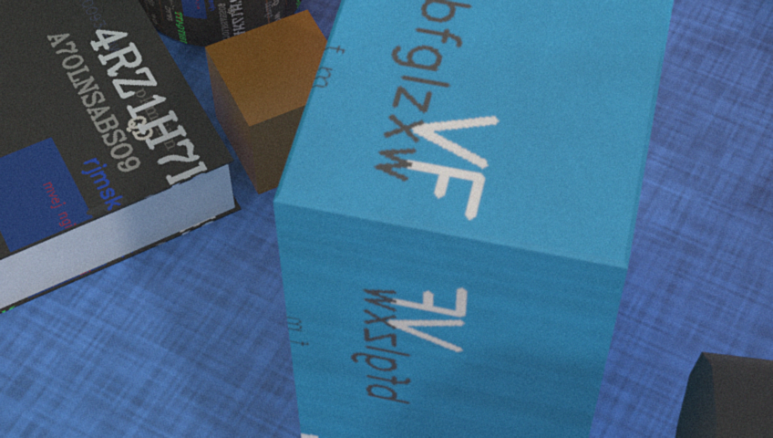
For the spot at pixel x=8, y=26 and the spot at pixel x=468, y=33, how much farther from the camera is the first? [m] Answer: Roughly 0.335 meters
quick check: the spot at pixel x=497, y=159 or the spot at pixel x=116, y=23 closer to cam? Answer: The spot at pixel x=497, y=159
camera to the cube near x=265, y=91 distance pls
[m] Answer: Roughly 0.555 meters
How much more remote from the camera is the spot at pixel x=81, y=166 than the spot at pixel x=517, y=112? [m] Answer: Roughly 0.305 meters
